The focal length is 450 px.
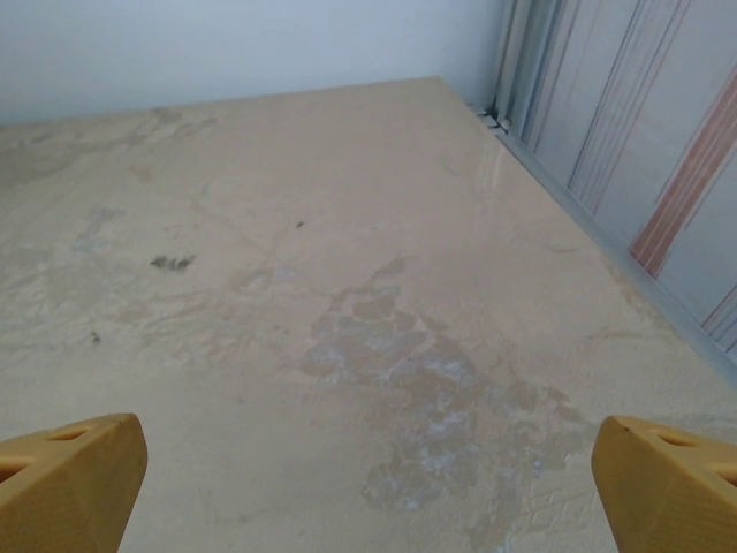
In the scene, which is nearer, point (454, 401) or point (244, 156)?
point (454, 401)

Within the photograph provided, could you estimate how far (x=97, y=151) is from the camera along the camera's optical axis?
44.6cm

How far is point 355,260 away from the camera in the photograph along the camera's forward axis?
0.34 meters

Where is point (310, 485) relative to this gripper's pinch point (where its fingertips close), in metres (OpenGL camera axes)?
(-0.028, -0.071, -0.129)

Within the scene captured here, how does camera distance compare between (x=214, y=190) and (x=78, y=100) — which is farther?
(x=78, y=100)

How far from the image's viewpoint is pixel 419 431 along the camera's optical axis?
243 mm

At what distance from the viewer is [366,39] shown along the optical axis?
1.730ft

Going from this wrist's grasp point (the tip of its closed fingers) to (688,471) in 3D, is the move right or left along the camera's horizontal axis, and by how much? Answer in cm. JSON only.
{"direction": "right", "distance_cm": 4.8}

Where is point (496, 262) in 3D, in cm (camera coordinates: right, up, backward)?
(9.7, 0.9, -33.5)

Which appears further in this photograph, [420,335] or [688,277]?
[688,277]

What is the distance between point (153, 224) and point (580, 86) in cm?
41.1

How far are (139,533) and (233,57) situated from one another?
0.47 meters

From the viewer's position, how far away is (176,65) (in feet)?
1.63

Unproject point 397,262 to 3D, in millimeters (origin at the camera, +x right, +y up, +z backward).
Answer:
(24, 8, -335)

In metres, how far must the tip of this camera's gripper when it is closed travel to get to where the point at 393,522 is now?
0.14

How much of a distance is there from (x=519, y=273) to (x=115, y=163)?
38.1 centimetres

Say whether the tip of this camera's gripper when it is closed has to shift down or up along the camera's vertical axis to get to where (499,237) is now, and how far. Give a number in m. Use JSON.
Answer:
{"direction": "up", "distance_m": 0.062}

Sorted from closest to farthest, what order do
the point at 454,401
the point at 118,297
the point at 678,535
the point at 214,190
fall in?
1. the point at 678,535
2. the point at 454,401
3. the point at 118,297
4. the point at 214,190

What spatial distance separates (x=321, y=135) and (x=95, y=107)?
268mm

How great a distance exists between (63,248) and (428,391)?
0.29 meters

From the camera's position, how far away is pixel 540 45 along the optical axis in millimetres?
481

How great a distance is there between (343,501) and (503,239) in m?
0.23

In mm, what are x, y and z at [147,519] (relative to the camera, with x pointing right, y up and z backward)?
(-103, -116, -212)

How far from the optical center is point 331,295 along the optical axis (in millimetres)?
312

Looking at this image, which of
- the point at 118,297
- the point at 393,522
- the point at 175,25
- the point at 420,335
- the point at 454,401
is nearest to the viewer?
the point at 393,522

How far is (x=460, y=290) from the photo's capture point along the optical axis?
315 mm

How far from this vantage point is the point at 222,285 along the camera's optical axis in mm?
319
